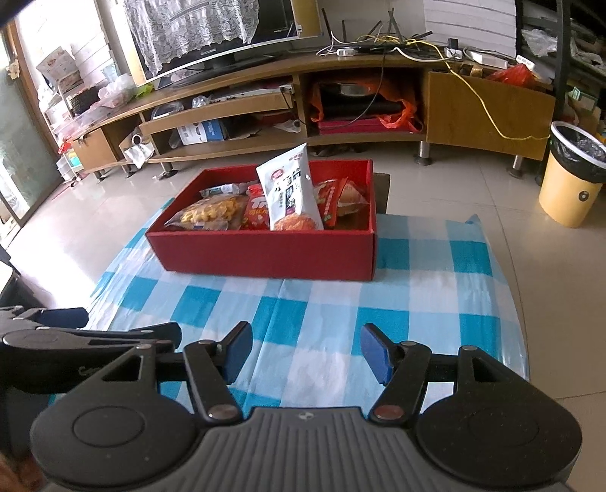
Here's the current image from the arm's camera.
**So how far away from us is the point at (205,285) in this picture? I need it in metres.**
0.344 meters

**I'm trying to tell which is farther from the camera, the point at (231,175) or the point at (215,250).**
The point at (231,175)

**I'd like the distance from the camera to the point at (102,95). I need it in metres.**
1.024 meters

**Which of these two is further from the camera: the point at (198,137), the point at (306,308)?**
The point at (198,137)

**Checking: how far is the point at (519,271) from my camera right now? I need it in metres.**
0.562 meters

